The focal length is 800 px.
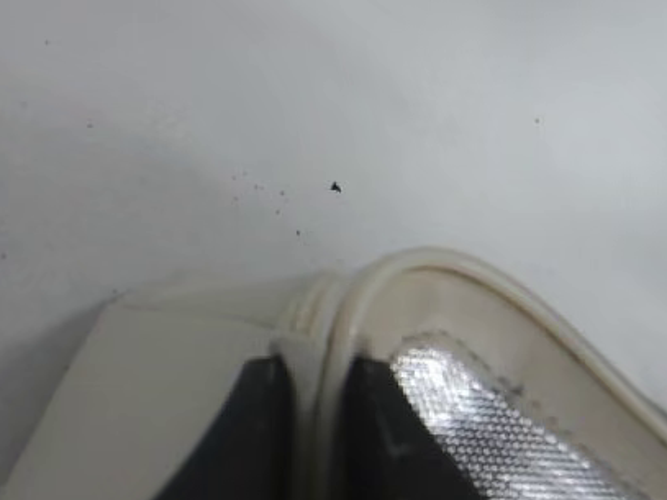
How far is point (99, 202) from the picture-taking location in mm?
241

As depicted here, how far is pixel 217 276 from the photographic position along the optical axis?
0.827 feet

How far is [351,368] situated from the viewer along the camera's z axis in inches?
4.55

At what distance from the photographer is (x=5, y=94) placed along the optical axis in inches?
9.19

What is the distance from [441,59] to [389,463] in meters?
0.227

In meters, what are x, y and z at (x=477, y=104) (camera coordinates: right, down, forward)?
(0.053, -0.054, 0.298)

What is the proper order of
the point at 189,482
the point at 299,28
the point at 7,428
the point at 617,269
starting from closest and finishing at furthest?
1. the point at 189,482
2. the point at 7,428
3. the point at 299,28
4. the point at 617,269

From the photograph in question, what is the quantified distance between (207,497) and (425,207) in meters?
0.211

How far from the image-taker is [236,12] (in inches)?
10.43

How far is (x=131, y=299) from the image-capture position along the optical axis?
9.38 inches

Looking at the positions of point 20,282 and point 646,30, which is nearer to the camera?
point 20,282

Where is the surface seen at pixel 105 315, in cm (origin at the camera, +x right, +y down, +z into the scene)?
(-6.7, 1.9, 23.5)

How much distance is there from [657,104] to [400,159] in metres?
0.122

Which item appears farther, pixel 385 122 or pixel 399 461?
pixel 385 122

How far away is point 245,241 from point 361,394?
0.155 metres

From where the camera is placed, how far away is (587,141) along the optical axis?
31.6 centimetres

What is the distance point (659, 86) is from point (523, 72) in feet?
0.217

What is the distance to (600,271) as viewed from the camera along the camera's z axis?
0.313 meters

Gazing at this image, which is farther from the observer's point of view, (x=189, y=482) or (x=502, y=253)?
(x=502, y=253)

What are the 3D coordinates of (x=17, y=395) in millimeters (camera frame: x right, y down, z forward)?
(-89, 41, 227)

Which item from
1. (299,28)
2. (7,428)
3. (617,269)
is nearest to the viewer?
(7,428)

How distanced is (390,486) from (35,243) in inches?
6.92

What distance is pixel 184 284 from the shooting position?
0.808 feet
